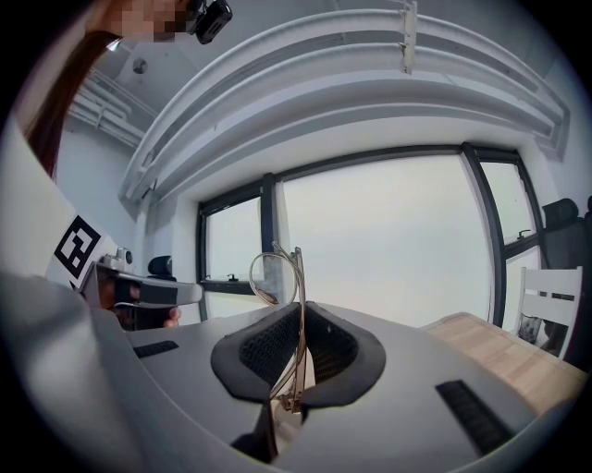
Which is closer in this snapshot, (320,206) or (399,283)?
(399,283)

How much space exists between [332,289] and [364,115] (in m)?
1.092

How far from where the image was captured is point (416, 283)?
70.7 centimetres

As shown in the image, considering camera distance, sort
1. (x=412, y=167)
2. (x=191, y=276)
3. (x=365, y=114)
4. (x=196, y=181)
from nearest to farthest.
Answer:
(x=365, y=114) → (x=412, y=167) → (x=196, y=181) → (x=191, y=276)

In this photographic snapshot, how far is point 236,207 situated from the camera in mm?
1192

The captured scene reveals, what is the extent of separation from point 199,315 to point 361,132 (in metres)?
2.045

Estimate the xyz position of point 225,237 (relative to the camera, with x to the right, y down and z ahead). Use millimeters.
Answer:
(-723, 21, 1219)

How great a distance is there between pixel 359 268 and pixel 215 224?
135.4cm

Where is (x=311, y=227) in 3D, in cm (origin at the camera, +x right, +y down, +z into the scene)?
(6.8, -5.7, 98.6)

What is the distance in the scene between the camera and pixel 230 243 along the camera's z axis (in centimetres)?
118.7

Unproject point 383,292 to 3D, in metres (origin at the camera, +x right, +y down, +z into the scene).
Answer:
(0.516, 0.360, 0.773)

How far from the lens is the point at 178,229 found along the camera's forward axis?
108.0 cm

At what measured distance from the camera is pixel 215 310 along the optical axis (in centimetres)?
115.7

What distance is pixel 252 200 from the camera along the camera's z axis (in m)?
1.129

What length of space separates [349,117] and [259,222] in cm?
95.3

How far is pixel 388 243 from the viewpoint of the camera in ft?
2.624

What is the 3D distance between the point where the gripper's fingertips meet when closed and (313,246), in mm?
863

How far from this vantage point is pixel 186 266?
110.6 centimetres

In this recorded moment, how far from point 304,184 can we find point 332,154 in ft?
0.988

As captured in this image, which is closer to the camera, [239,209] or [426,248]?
[426,248]

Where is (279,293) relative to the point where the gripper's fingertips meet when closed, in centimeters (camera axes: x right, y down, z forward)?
(-14.8, 35.5, 82.9)

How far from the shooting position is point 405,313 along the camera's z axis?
2.302 feet

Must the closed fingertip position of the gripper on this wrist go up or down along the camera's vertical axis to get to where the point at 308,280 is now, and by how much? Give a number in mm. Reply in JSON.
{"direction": "down", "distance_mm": 260}

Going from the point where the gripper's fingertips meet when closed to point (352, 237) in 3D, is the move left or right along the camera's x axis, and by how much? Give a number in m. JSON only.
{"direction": "right", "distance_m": 0.342}

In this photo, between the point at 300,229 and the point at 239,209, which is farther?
the point at 239,209

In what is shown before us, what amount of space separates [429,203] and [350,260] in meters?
0.675

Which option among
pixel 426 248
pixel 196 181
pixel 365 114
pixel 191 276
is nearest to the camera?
pixel 365 114
